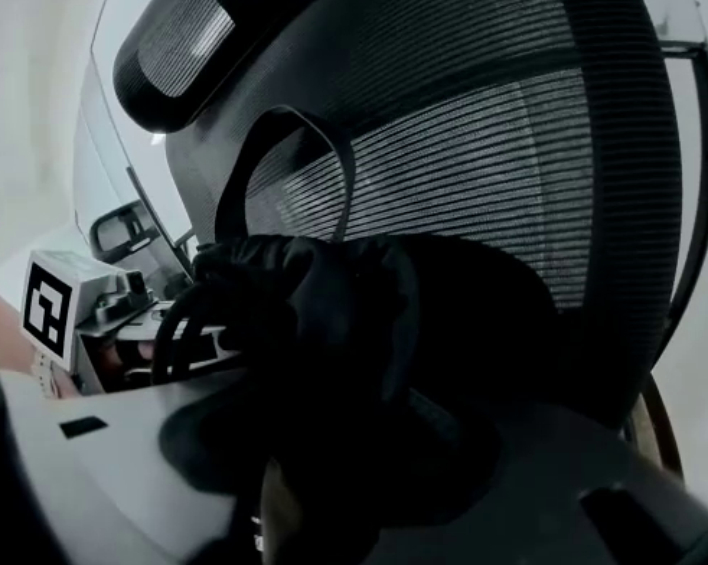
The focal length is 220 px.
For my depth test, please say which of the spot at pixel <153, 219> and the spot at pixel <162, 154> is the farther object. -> spot at pixel <153, 219>
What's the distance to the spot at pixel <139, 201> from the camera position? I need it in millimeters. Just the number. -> 590
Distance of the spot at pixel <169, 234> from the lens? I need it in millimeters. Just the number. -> 559
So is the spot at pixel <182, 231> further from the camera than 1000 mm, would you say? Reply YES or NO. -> NO.
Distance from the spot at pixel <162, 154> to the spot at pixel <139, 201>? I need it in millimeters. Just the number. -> 435
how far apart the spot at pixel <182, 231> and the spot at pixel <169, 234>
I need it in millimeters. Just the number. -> 115
